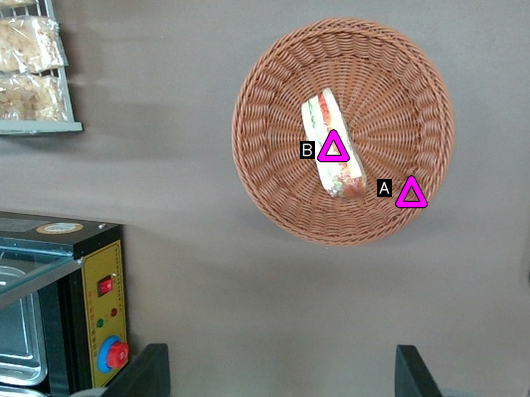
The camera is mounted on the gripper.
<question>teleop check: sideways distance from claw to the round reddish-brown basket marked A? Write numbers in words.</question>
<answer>Fifteen centimetres to the right.</answer>
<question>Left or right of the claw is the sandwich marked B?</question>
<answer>Right.</answer>
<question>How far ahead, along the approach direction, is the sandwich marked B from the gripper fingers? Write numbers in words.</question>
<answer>Thirty-three centimetres.</answer>
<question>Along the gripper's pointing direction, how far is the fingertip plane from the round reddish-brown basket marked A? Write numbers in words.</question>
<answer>Thirty-eight centimetres.</answer>
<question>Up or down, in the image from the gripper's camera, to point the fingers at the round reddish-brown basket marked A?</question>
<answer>Up.</answer>
